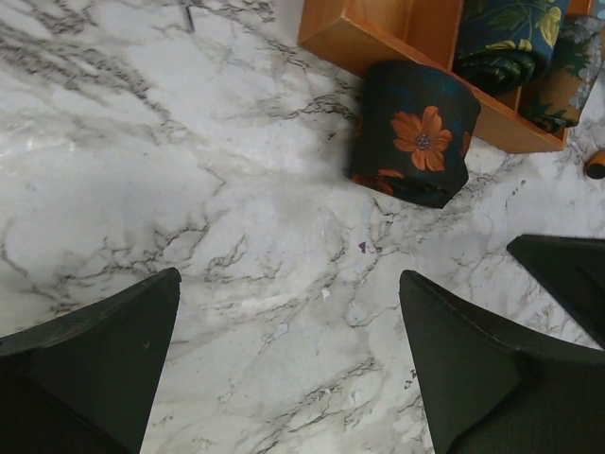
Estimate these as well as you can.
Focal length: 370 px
Input: If the gripper moves 2.2 inches in the direction it points, is it still short of the wooden tray at pixel (x=354, y=33), or not? Write 1 for yes and 0 for no.
Output: 1
Input: right shift needed to reach the wooden tray at pixel (x=354, y=33)? Write 1 for yes and 0 for no.
Output: 1
